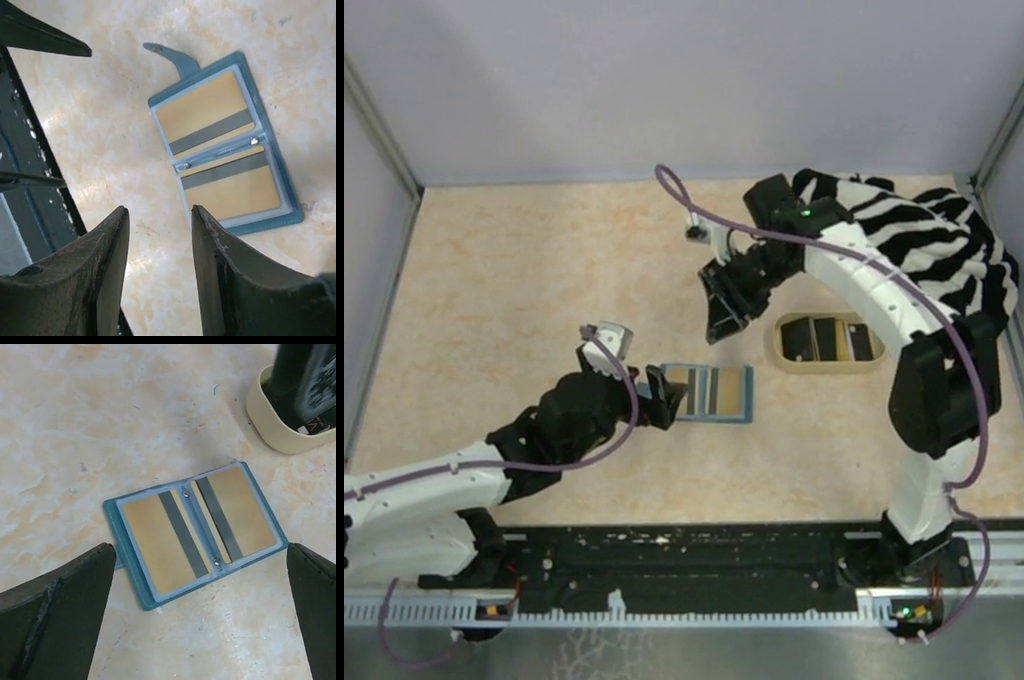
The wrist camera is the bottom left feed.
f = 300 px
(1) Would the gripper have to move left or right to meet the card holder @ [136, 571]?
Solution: Left.
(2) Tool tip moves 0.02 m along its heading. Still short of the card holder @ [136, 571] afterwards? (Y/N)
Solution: Y.
